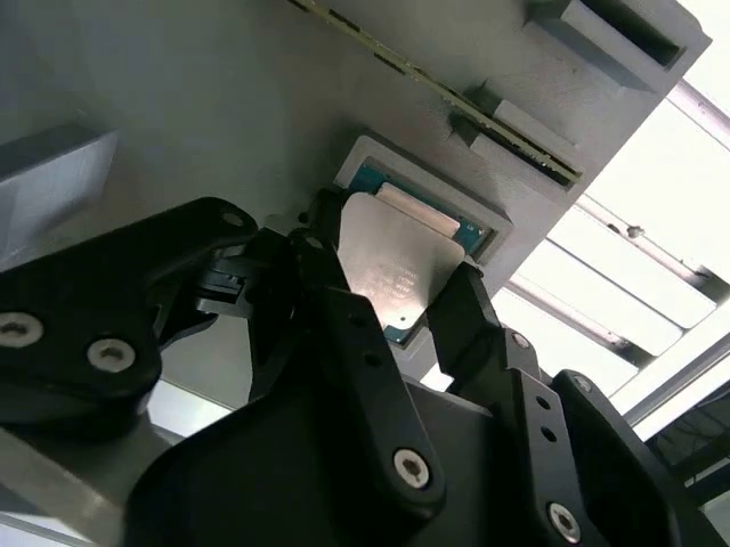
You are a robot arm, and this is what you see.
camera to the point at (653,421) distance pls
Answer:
0.207 meters
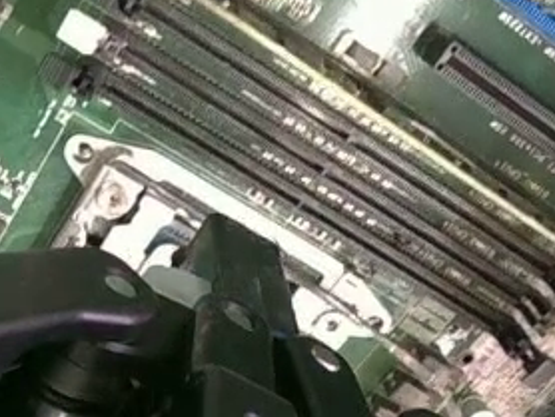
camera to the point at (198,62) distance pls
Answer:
0.196 meters
